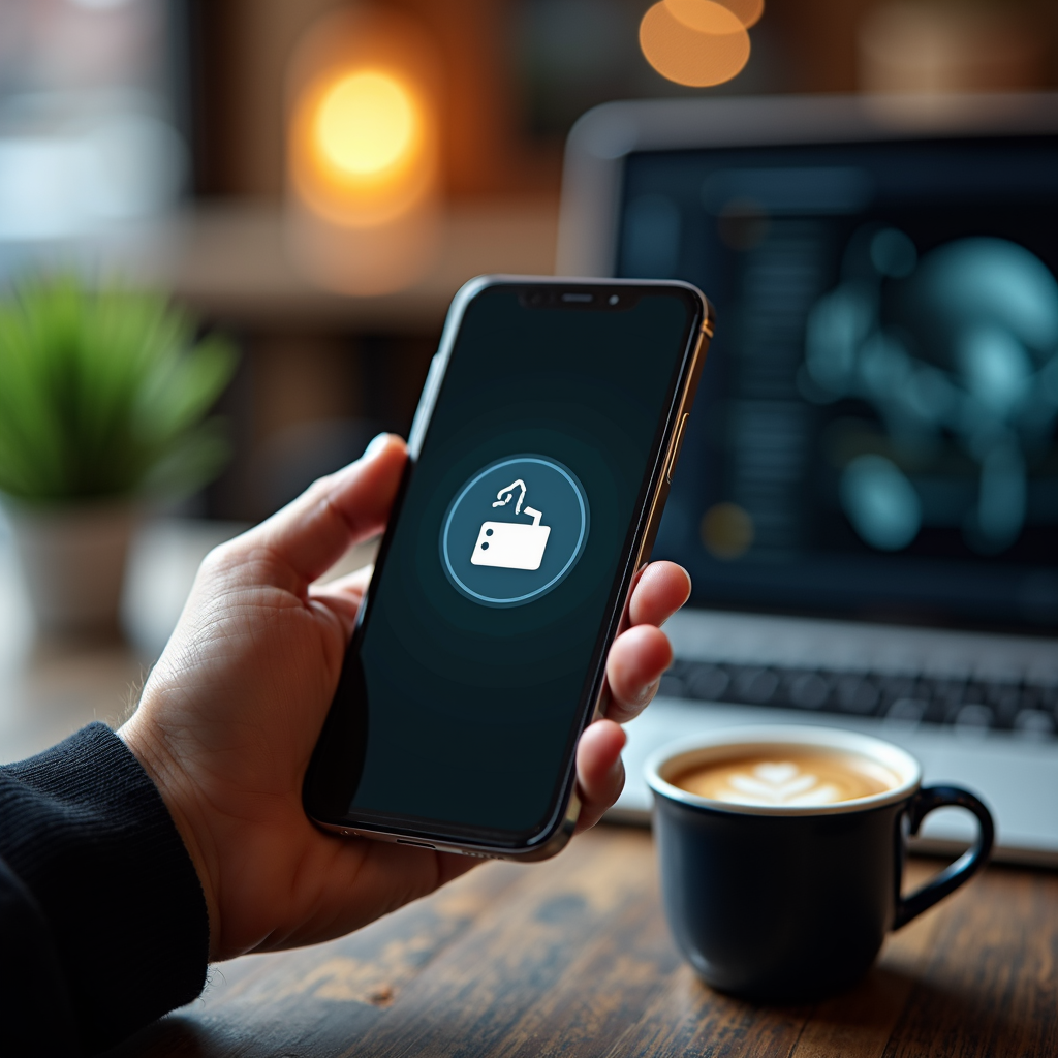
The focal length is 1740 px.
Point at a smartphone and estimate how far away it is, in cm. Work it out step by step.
Position in the image: (507, 564)
Edge pixels: (409, 843), (609, 280)
Apparent span = sqrt((609 - 409)**2 + (843 - 280)**2) = 597 px
True span ~ 16.0 cm
Distance from the camera = focal length * true span / apparent span = 1740 * 16.0 / 597 = 46.6 cm
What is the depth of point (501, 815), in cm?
42.8
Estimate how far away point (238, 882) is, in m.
0.443
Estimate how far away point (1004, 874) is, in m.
0.502
